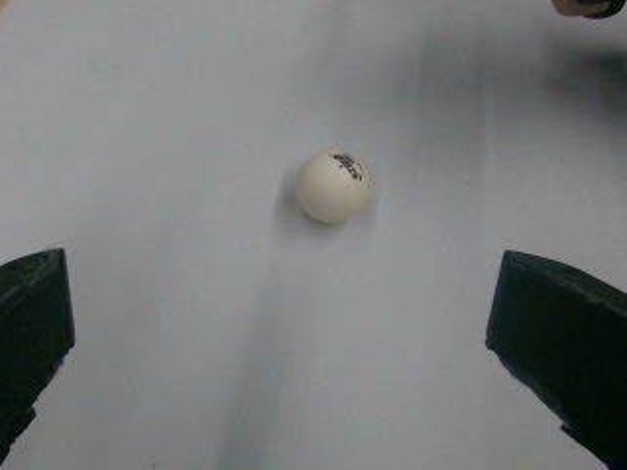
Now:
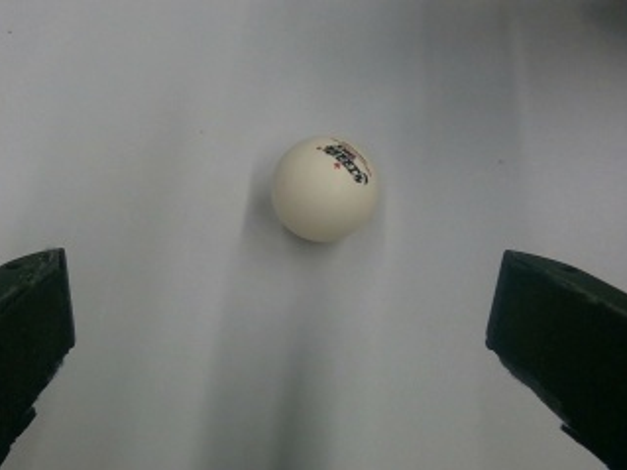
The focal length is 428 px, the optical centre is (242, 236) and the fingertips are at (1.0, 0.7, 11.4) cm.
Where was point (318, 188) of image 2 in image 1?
[327, 183]
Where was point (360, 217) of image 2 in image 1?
[358, 204]
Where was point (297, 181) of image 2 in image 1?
[313, 179]
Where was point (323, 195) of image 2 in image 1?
[330, 188]
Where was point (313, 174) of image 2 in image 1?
[324, 173]
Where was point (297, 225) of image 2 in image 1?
[313, 210]
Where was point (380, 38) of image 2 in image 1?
[385, 86]
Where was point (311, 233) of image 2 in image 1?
[323, 216]
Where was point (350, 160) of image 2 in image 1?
[350, 164]
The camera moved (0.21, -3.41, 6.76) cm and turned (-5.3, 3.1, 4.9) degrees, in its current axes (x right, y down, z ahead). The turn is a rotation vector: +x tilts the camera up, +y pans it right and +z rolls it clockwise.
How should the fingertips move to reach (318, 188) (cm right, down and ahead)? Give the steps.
In image 1: (327, 183)
Lens distortion: small
Without the rotation = (327, 183) rotated by (5.3, -3.1, -4.9) degrees = (298, 137)
Shift in y = 137 − 188 = -51 px
Pixels from centre = 137 − 236 = -99 px
Depth = (focal length × move down − pixels from centre × move ahead) / shift = (428 × (-3.41) − (-99) × 6.76) / (-51) = (-1459.48 − (-669.24)) / (-51) = -790.24 / (-51) = 15.5 cm
Right of the camera = (x − centre x) × depth / focal length = (318 − 242) × 15.5 / 428 = 2.8 cm
Down from the camera = (y − centre y) × depth / focal length = (188 − 236) × 15.5 / 428 = -1.7 cm
From the fingertips = (right, down, depth) − fingertips = (2.8, -1.7, 15.5) − (1.0, 0.7, 11.4) = (1.8, -2.4, 4.1) cm
Would closing now pinch that exact spot? no
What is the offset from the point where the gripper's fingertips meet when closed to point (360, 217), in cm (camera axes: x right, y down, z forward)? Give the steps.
In image 1: (358, 204)
Lens distortion: small
Without the rotation = (358, 204) rotated by (5.3, -3.1, -4.9) degrees = (330, 156)
Shift in y = 156 − 217 = -61 px
Pixels from centre = 156 − 236 = -80 px
Depth = (focal length × move down − pixels from centre × move ahead) / shift = (428 × (-3.41) − (-80) × 6.76) / (-61) = (-1459.48 − (-540.8)) / (-61) = -918.68 / (-61) = 15.1 cm
Right of the camera = (x − centre x) × depth / focal length = (360 − 242) × 15.1 / 428 = 4.2 cm
Down from the camera = (y − centre y) × depth / focal length = (217 − 236) × 15.1 / 428 = -0.7 cm
From the fingertips = (right, down, depth) − fingertips = (4.2, -0.7, 15.1) − (1.0, 0.7, 11.4) = (3.2, -1.4, 3.7) cm
Would closing now pinch that exact spot? no
